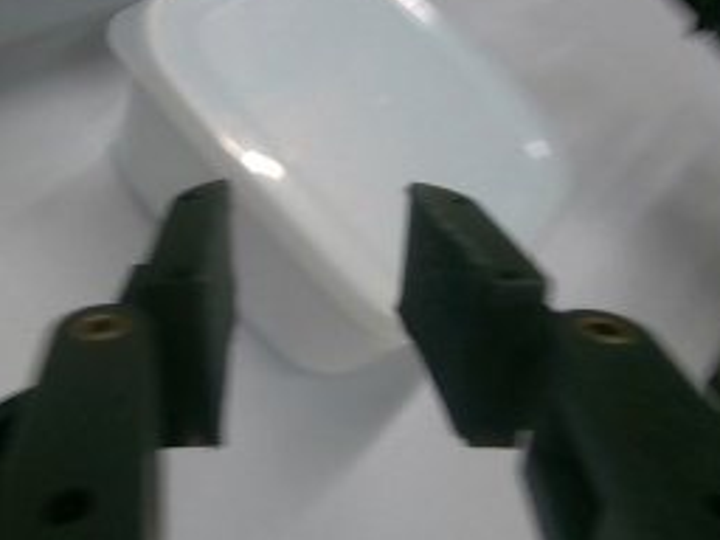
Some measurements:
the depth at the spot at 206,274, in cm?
8.2 cm
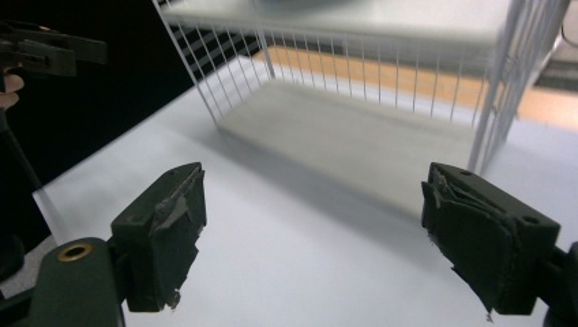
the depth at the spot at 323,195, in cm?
36.4 cm
